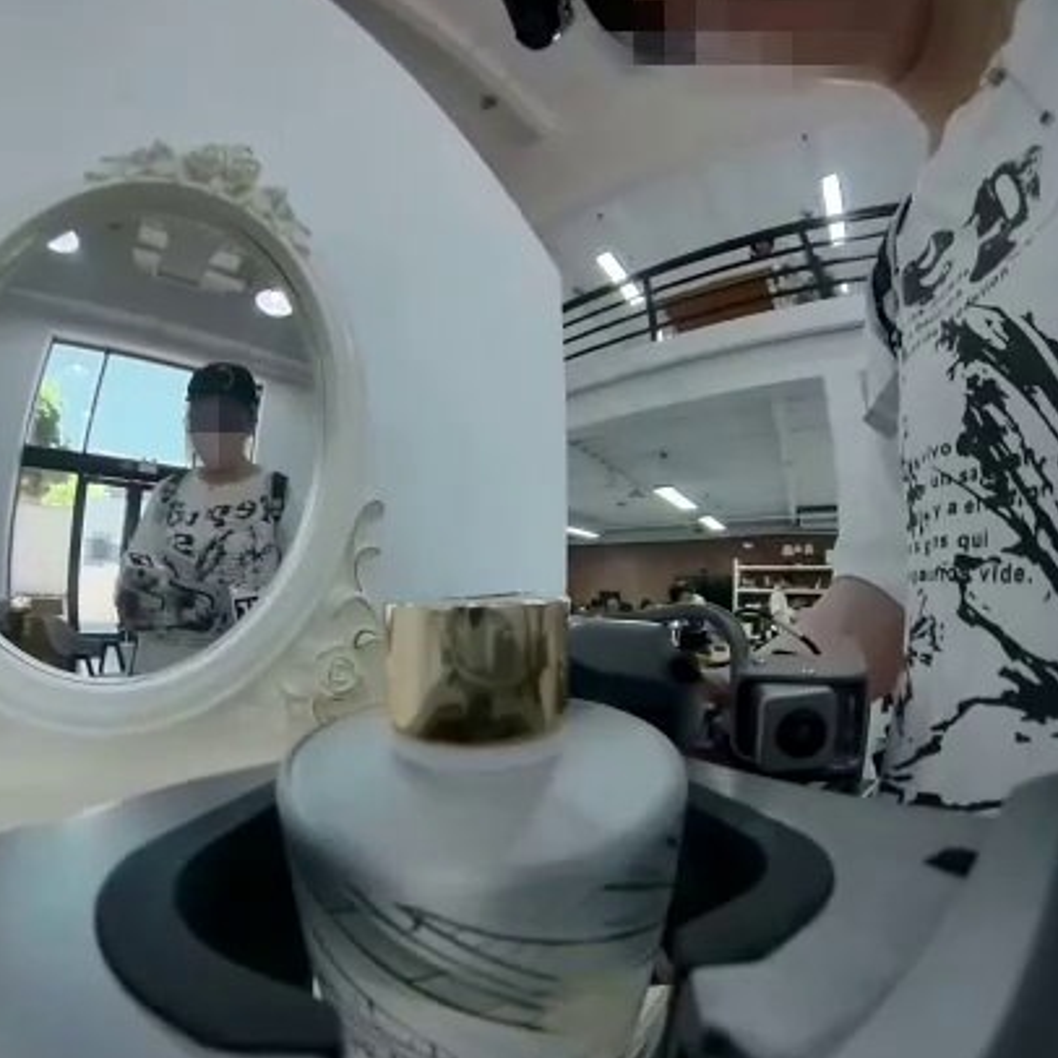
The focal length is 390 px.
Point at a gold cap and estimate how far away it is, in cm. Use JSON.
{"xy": [475, 665], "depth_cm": 7.9}
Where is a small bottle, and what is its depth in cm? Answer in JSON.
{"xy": [488, 814], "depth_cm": 6.7}
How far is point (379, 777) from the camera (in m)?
0.076
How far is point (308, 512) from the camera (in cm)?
46.7
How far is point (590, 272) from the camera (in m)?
3.599
